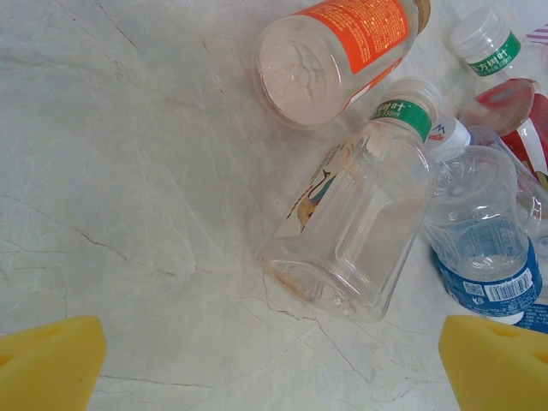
Q: If I put my fingers on the left side of the green label at pixel 485,68, from the camera's view, are they between the green label at pixel 485,68 and the orange label at pixel 370,27? Answer in JSON.
A: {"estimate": "yes"}
Q: Would the orange label at pixel 370,27 have to shift right in the image to move horizontally toward the green label at pixel 485,68? Answer in JSON.
A: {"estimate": "yes"}
